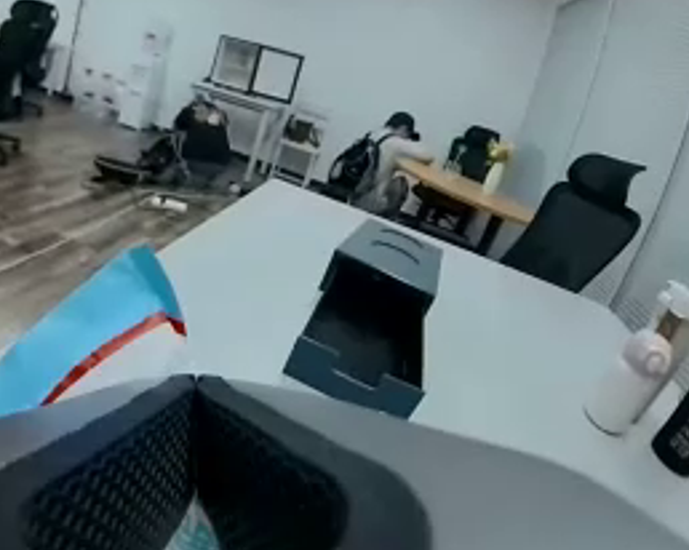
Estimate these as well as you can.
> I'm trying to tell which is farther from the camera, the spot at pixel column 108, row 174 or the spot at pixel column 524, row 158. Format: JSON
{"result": "spot at pixel column 524, row 158"}
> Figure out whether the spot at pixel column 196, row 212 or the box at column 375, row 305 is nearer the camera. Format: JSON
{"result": "box at column 375, row 305"}
